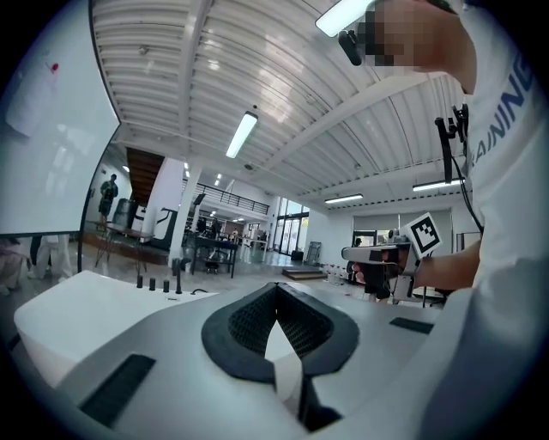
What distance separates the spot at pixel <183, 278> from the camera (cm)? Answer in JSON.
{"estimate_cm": 218}
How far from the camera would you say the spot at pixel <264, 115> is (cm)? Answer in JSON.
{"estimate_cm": 172}
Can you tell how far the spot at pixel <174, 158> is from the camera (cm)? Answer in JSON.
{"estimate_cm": 273}
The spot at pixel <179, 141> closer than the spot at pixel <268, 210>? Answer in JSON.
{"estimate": true}
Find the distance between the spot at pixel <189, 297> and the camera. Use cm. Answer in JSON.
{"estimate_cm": 78}
